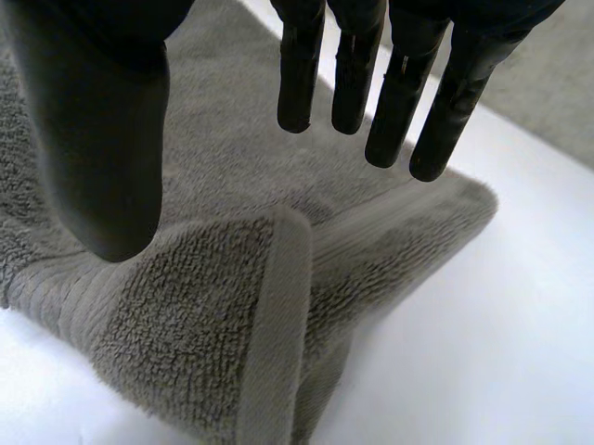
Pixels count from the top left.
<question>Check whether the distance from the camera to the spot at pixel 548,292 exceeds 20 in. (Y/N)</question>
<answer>N</answer>
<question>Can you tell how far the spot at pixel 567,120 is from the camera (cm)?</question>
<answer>52 cm</answer>
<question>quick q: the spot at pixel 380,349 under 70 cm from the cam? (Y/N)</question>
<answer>Y</answer>
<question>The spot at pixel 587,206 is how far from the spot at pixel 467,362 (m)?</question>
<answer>0.31 m</answer>
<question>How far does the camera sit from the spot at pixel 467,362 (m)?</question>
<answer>0.31 m</answer>
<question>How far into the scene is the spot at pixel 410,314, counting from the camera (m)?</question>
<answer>0.32 m</answer>
